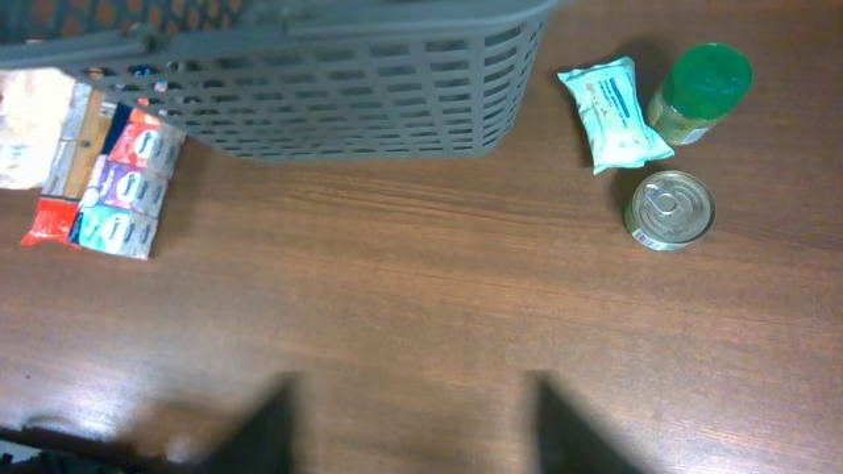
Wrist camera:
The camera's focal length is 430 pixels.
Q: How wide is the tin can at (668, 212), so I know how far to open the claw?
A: 8.0 centimeters
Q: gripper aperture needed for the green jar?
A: 6.5 centimeters
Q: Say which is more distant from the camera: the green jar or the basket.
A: the green jar
